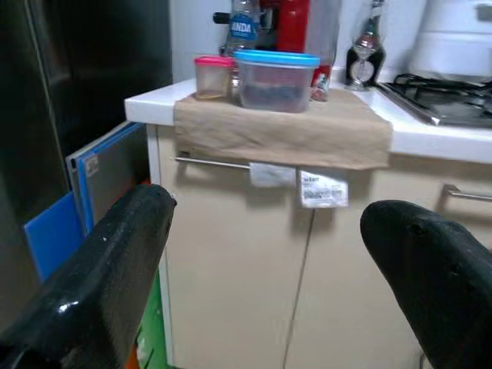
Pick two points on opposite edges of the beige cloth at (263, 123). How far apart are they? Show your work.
Physical size ≈ 33.7 cm
Endpoints: (174, 117), (391, 133)
Apparent size = sqrt((391 - 174)^2 + (133 - 117)^2) = 218 px
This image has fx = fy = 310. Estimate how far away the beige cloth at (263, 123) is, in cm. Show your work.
Depth = focal length * physical size / apparent size = 310 * 33.7 / 218 = 47.9 cm
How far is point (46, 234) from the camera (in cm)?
48.2
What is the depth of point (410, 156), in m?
0.482
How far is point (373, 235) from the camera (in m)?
0.097
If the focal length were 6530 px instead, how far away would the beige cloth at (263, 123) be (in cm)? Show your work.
Depth = focal length * physical size / apparent size = 6530 * 33.7 / 218 = 1009.5 cm
